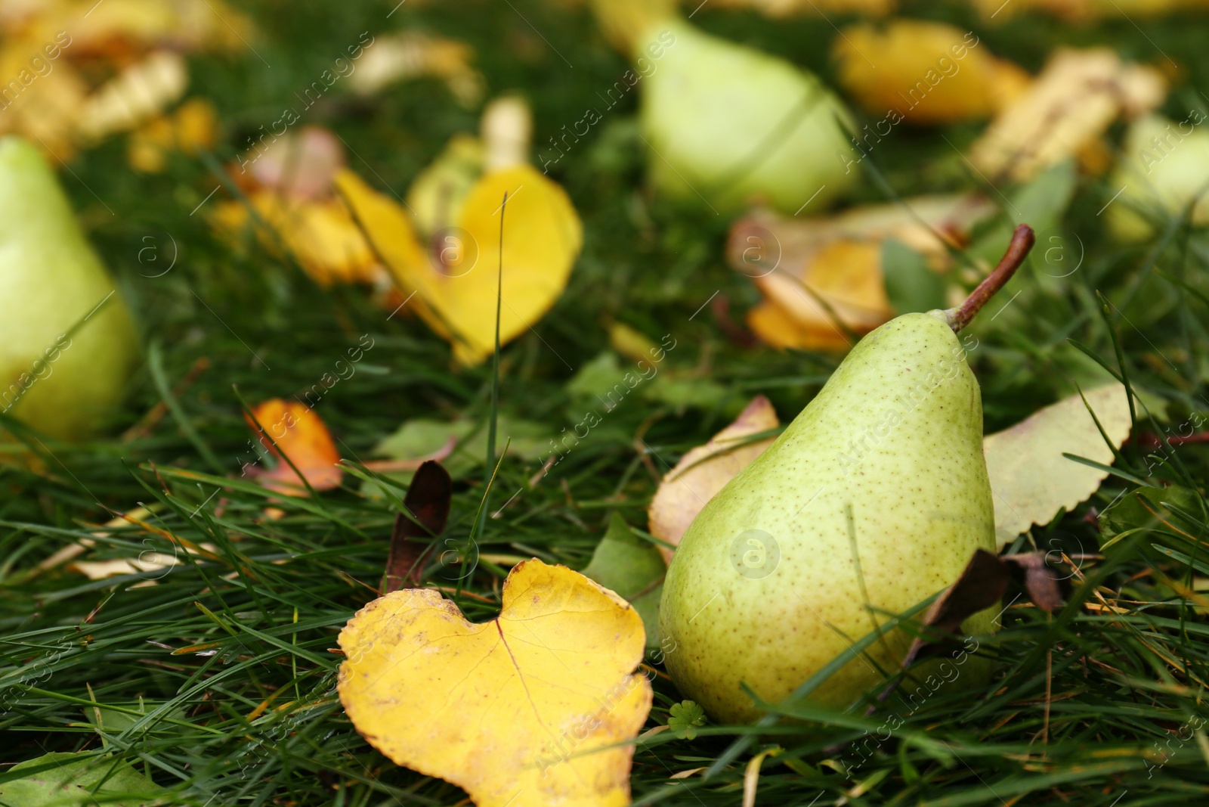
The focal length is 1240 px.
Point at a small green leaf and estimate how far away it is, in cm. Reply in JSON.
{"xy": [630, 572], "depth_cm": 27.4}
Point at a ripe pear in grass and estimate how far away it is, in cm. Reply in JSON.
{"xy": [842, 526], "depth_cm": 23.1}
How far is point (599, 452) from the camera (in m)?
0.328
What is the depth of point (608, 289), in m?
0.417
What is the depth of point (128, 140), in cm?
52.7
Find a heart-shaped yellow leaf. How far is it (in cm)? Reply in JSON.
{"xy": [477, 256], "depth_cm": 37.4}
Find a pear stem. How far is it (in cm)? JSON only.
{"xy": [994, 278], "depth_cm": 25.0}
